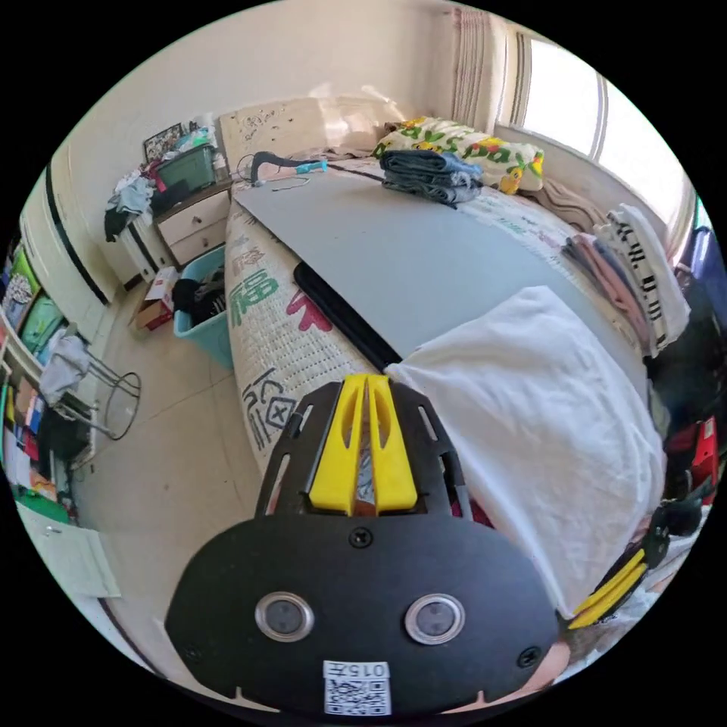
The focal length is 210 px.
The real-world distance between the white short sleeve shirt seen at (545, 424) and the grey board seen at (379, 242) is approximately 35.0 centimeters.
Of the teal bin seen at (204, 310) and the white short sleeve shirt seen at (545, 424), the camera is closer to the white short sleeve shirt.
The nearer to the camera, of the spot at pixel (484, 349) and the grey board seen at (379, 242), is the spot at pixel (484, 349).
The spot at pixel (477, 429) has a depth from the camera of 14.2 centimeters.
When the spot at pixel (262, 235) and the spot at pixel (247, 391) are compared by camera distance, the farther is the spot at pixel (262, 235).
Seen from the camera, the spot at pixel (187, 415) lies further off than the spot at pixel (301, 354) by about 46.9 centimeters.
The camera's distance to the spot at pixel (332, 359) comes out to 21.3 centimeters.
